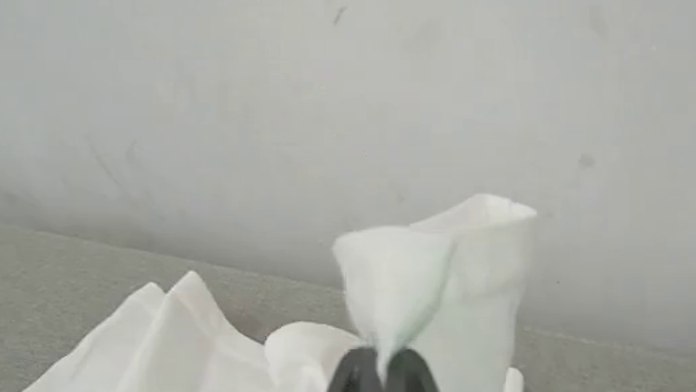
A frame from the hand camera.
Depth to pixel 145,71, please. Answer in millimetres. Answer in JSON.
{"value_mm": 495}
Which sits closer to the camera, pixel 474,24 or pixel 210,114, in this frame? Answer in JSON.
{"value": "pixel 474,24"}
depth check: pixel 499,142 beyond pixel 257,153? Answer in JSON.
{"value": false}
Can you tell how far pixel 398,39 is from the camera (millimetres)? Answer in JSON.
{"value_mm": 406}
